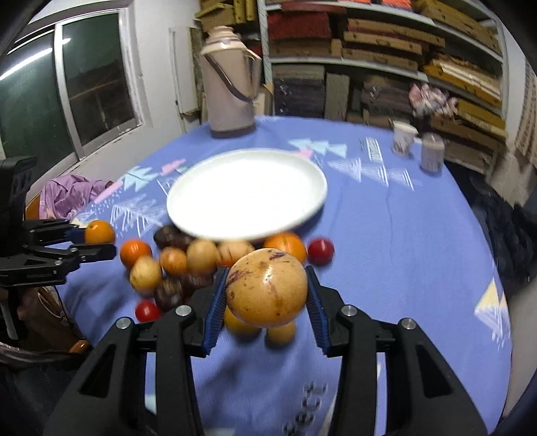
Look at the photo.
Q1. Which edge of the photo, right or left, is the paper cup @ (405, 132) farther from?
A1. Left.

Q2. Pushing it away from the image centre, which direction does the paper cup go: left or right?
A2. Right.

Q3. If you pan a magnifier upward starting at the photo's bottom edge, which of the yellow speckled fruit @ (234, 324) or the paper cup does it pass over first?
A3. The yellow speckled fruit.

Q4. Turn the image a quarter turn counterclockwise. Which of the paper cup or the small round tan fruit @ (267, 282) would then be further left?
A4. The paper cup.

